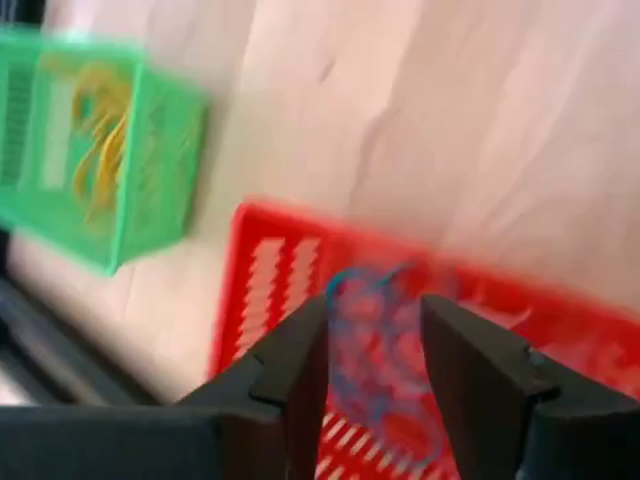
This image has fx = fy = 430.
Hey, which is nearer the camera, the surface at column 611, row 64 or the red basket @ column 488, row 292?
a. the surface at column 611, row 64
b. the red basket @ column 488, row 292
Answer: b
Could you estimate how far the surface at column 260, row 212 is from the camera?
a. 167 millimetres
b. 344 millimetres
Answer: a
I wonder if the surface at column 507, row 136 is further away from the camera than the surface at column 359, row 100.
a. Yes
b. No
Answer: b
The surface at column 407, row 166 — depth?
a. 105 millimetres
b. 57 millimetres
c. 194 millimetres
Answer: c
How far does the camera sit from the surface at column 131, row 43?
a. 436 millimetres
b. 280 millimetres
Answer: b
